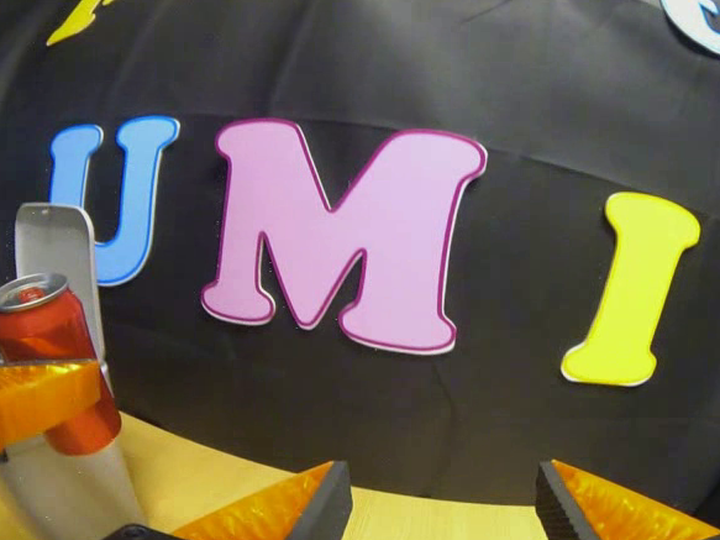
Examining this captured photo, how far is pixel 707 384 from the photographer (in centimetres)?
41.6

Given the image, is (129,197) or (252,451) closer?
(129,197)

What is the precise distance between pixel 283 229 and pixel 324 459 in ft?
1.35

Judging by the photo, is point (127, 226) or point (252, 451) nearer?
point (127, 226)

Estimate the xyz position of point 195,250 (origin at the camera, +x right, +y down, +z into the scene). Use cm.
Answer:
(-24.1, -3.5, 54.2)

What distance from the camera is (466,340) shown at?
18.91 inches

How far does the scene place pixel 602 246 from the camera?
0.43m

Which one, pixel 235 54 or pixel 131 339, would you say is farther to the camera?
pixel 131 339

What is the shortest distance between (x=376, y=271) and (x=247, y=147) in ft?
0.85

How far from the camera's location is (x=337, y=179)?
48.3cm

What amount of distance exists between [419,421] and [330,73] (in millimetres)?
563

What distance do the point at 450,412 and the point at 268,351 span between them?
0.28m

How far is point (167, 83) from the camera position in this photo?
52.1cm

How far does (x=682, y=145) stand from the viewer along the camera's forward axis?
39.2cm

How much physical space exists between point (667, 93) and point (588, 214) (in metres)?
0.27

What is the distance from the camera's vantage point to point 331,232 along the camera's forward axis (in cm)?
49.3

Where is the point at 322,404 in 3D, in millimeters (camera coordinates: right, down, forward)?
(-60, 221, 548)

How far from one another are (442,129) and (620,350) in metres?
0.41

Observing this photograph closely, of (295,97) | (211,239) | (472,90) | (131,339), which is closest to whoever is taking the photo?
(472,90)

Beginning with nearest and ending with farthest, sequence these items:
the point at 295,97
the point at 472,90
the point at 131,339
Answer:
1. the point at 472,90
2. the point at 295,97
3. the point at 131,339

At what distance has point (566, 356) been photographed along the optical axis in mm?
457

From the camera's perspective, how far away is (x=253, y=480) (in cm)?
57.1

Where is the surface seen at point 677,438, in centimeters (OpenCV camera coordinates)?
(51.0, 31.2, 43.5)
